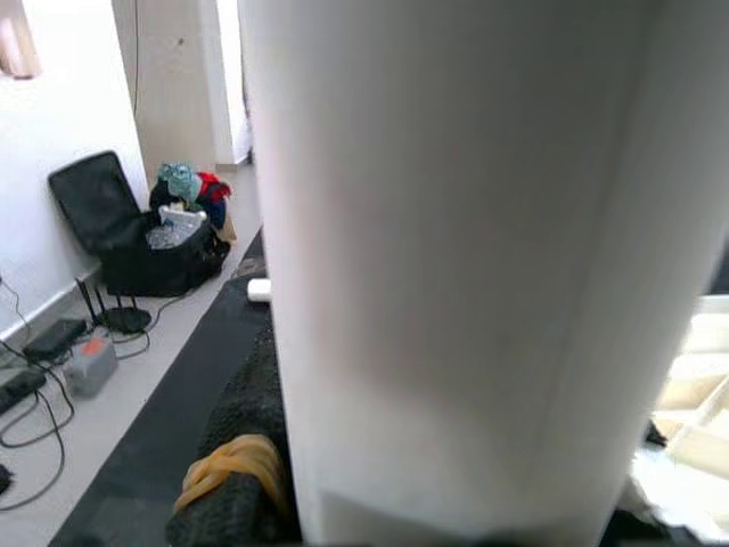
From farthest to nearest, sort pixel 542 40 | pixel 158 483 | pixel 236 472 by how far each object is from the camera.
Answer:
pixel 158 483, pixel 236 472, pixel 542 40

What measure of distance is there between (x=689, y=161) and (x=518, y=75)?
0.016 m

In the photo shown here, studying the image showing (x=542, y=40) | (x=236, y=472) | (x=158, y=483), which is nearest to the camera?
(x=542, y=40)

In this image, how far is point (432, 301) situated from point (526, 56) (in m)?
0.021

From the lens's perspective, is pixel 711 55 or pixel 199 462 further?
pixel 199 462

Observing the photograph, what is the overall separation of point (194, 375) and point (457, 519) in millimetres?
428

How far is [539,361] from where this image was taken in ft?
0.146

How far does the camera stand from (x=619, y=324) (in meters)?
0.042

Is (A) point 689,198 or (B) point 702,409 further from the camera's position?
(B) point 702,409

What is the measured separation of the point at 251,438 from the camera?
0.208 ft

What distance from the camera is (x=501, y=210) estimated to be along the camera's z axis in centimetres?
3.8

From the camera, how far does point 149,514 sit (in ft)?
1.019

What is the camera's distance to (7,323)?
1449mm

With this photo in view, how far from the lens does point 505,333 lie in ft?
0.141

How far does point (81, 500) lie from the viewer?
0.317 m

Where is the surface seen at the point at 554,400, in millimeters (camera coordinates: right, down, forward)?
(19, 13, 46)

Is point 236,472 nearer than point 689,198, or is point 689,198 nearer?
point 689,198

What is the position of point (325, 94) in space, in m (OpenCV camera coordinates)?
(-0.004, -0.015, 0.039)

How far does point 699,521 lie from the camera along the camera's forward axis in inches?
2.61

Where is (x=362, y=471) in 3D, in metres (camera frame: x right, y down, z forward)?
(-0.001, 0.023, 0.052)
